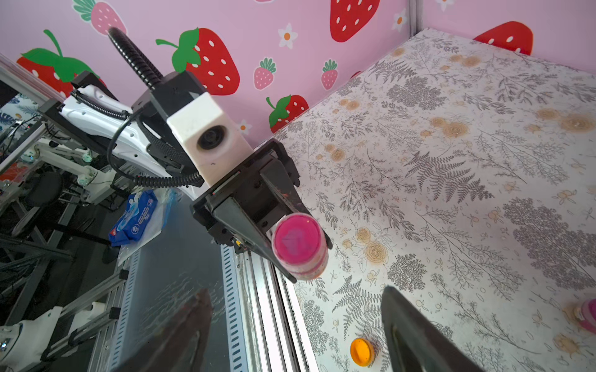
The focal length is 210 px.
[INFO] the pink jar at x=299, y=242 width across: 3 centimetres
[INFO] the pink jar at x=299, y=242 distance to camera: 13 centimetres
